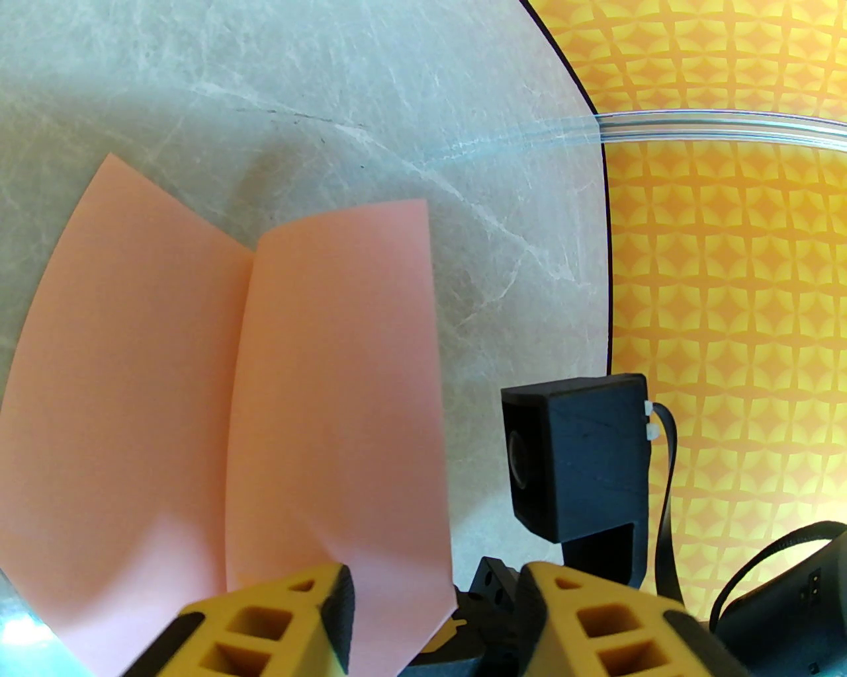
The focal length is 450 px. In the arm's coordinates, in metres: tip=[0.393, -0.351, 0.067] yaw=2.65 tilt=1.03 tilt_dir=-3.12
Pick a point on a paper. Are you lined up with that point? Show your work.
Paper: at (139, 337)
Going straight down, the gripper lands at: (398, 560)
Error right in the picture ~ -0.034 m
Error up in the picture ~ 0.050 m
Picture right, in the arm's axes = (cos(yaw), sin(yaw)) = (cos(2.65), sin(2.65)) = (-0.882, 0.472)
Picture up, in the arm's axes = (-sin(yaw), cos(yaw)) = (-0.472, -0.882)
Move = error right * picture right + error up * picture up = -0.034 * (-0.882, 0.472) + 0.050 * (-0.472, -0.882) = (0.006, -0.060) m
Goal = tip + move = (0.393, -0.351) + (0.006, -0.060) = (0.399, -0.411) m
Length of the move = sqrt(0.006**2 + (-0.060)**2) = 0.060 m
Lined up (within 0.02 m)? 0.060 >= 0.02, so no
